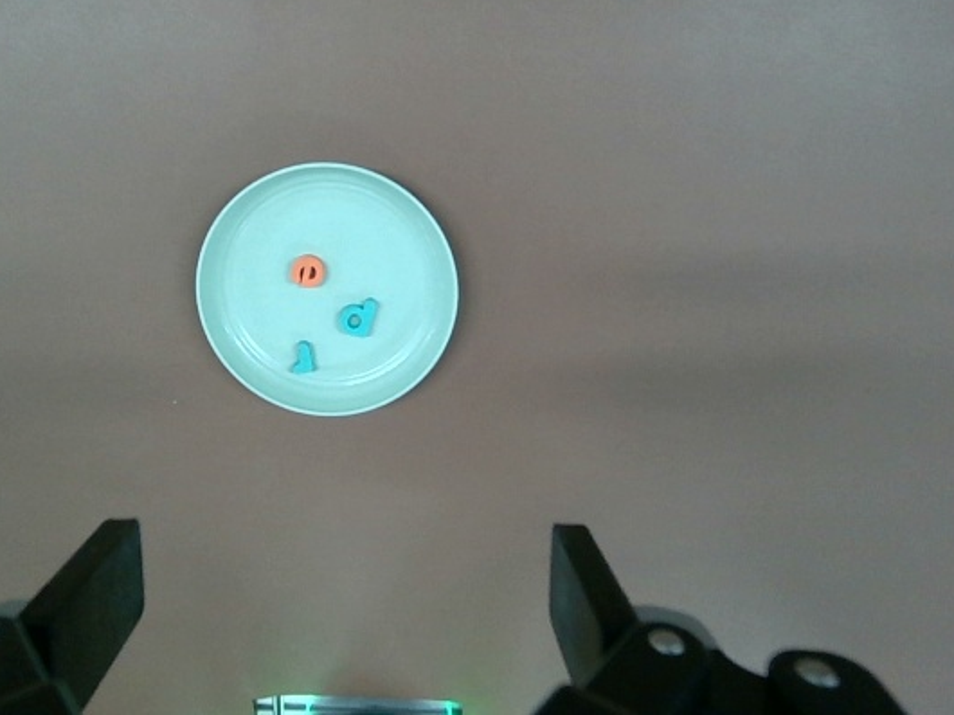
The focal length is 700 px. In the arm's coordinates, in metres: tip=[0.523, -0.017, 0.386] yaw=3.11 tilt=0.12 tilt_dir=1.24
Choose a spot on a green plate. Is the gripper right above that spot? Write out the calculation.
Green plate: pixel (380, 245)
Going straight down, the gripper lands at: (397, 249)
Offset right in the image: about -0.012 m
Offset up in the image: about 0.003 m
Image right, in the arm's axes = (cos(yaw), sin(yaw)) = (cos(3.11), sin(3.11)) = (-1.000, 0.032)
Image up, in the arm's axes = (-sin(yaw), cos(yaw)) = (-0.032, -1.000)
Move = offset right * image right + offset up * image up = -0.012 * (-1.000, 0.032) + 0.003 * (-0.032, -1.000) = (0.012, -0.003) m
Target = tip + move = (0.523, -0.017) + (0.012, -0.003) = (0.535, -0.020) m
Length of the move = sqrt(0.012^2 + (-0.003)^2) = 0.012 m
Lined up (within 0.02 m)? 0.012 < 0.02, so yes
